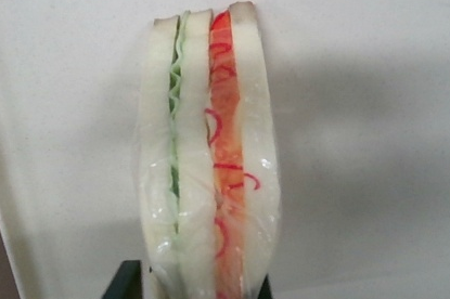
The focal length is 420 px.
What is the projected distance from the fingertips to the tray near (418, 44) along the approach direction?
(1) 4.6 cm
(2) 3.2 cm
(1)
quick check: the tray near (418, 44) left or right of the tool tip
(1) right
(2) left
(1)
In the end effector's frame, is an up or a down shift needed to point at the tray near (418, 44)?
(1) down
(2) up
(2)
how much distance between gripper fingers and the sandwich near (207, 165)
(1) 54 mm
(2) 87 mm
(1)
